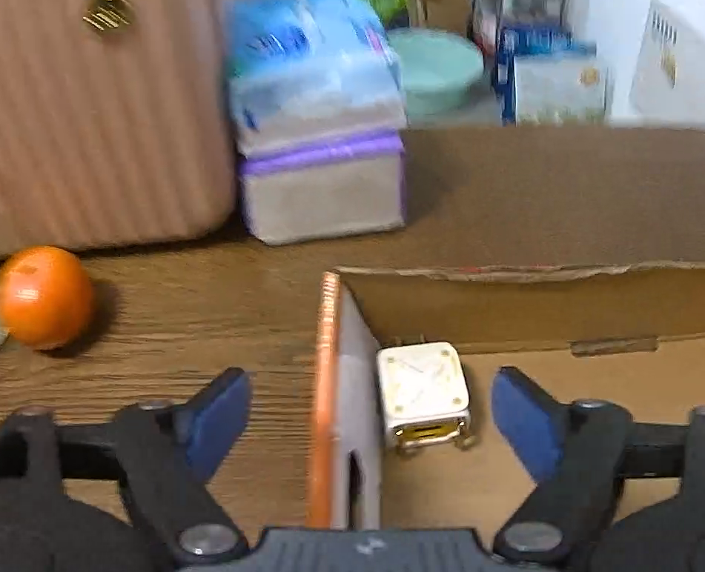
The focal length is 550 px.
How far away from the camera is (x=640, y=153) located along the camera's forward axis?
0.423m

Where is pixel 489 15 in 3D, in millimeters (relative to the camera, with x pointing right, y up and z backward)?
(489, 964, -1774)

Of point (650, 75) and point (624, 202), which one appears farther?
point (650, 75)

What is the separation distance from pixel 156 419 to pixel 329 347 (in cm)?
13.2

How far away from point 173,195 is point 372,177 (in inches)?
4.90

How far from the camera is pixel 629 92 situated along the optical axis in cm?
135.0

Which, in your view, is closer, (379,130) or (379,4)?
(379,130)

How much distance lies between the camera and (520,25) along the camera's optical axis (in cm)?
169.4

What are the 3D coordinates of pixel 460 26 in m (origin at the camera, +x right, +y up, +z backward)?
(0.415, 0.998, -1.942)

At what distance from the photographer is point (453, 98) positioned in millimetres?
1697

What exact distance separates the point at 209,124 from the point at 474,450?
0.748ft

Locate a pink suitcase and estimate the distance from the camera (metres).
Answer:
(28,59), 0.243 metres

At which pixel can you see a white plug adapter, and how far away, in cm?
[424, 390], 25.6 cm

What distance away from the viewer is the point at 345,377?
0.239 metres

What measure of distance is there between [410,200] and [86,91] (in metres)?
0.232

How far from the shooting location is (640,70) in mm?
1258

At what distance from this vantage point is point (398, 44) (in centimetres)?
184.5

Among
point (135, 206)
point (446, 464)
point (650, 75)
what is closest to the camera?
point (446, 464)

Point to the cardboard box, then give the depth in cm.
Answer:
(599, 311), 28.9 cm

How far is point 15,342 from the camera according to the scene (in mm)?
322
